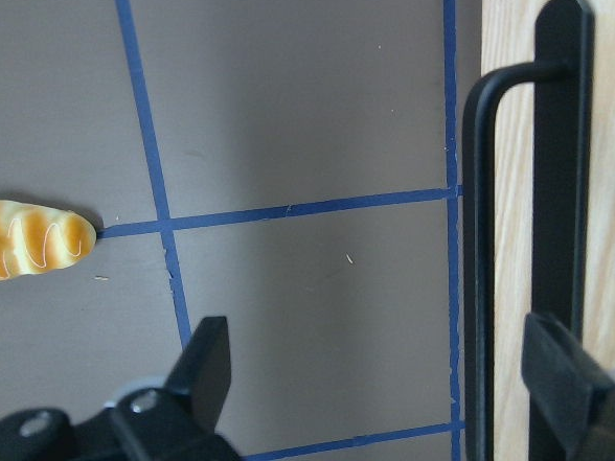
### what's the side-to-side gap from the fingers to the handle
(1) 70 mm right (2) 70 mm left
(1) 70 mm right

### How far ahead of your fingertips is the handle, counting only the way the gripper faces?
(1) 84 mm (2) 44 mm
(2) 44 mm

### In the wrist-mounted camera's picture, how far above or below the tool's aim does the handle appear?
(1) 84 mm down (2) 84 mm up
(2) 84 mm up

